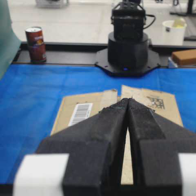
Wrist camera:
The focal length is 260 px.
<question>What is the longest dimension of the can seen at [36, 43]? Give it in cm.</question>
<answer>11.5 cm</answer>
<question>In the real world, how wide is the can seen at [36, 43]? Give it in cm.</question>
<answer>5.1 cm</answer>
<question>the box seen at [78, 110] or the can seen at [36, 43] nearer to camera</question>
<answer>the box</answer>
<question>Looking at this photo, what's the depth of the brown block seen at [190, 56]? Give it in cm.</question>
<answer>82.4 cm</answer>
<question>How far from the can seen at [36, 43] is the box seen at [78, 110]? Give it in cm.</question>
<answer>47.0 cm</answer>
